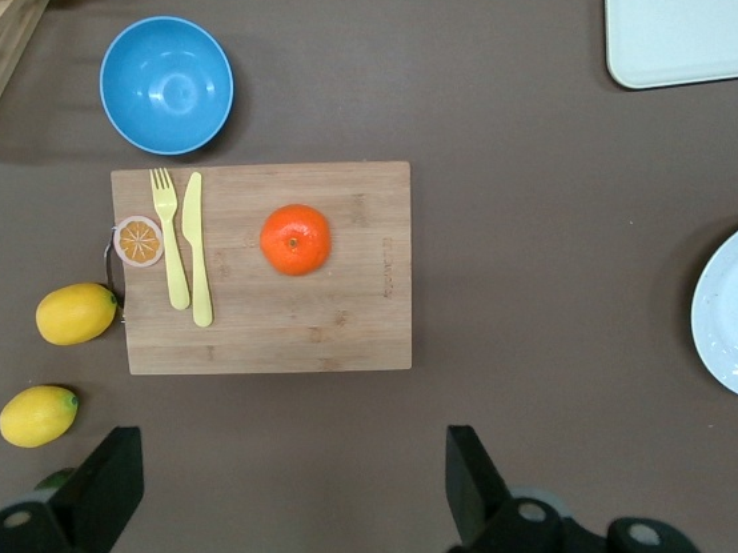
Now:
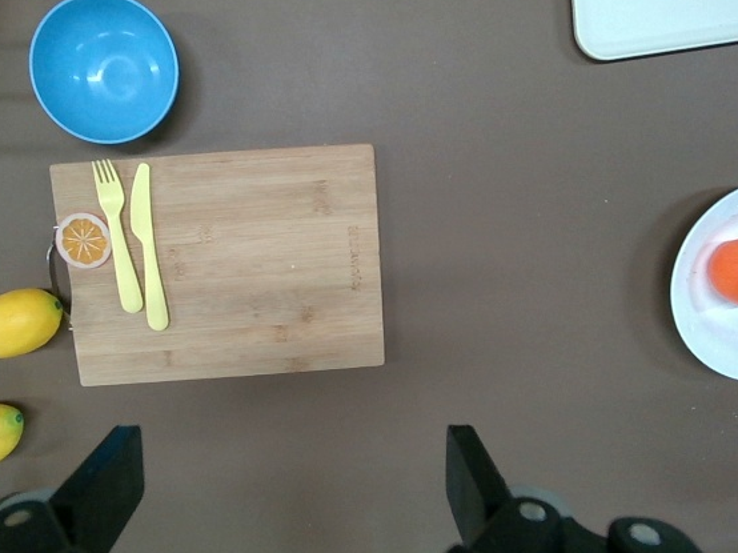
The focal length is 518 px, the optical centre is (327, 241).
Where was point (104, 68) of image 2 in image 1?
[164, 85]
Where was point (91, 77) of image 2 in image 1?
[152, 93]
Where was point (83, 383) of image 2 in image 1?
[132, 371]
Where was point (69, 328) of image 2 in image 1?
[122, 321]
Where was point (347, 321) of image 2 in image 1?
[377, 326]
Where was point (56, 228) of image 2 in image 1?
[114, 229]
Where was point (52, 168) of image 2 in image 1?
[113, 174]
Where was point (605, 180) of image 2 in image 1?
[631, 203]
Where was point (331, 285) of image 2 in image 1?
[364, 292]
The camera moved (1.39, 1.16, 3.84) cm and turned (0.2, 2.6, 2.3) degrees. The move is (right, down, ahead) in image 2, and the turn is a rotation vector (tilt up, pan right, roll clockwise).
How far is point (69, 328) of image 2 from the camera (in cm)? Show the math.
Match in image 1: (122, 321)
Lens distortion: small
Without the rotation = (122, 321) rotated by (-0.2, -2.6, -2.3) degrees = (98, 333)
Shift in x = 98 - 69 = 29 px
Pixels from centre = 98 - 327 = -229 px
Depth = (focal length × move right - pixels from centre × move ahead) / shift = (518 × 1.39 - (-229) × 3.84) / 29 = (720.02 - (-879.36)) / 29 = 1599.38 / 29 = 55.2 cm
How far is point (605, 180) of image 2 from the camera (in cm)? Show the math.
Match in image 1: (631, 203)
Lens distortion: small
Without the rotation = (631, 203) rotated by (-0.2, -2.6, -2.3) degrees = (598, 194)
Shift in y = 194 - 180 = 14 px
Pixels from centre = 194 - 241 = -47 px
Depth = (focal length × move down - pixels from centre × move ahead) / shift = (518 × 1.16 - (-47) × 3.84) / 14 = (600.88 - (-180.48)) / 14 = 781.36 / 14 = 55.8 cm
